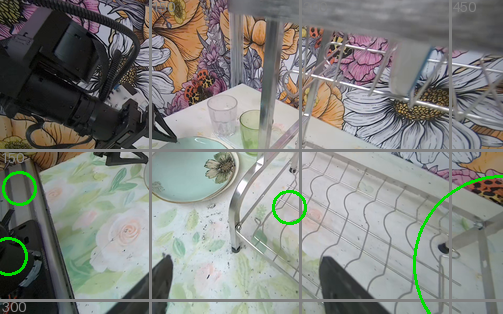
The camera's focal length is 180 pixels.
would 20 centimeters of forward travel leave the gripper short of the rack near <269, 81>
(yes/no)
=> No
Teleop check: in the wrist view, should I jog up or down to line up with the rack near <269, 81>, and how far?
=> 7.9 centimeters up
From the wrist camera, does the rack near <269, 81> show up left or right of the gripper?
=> Right
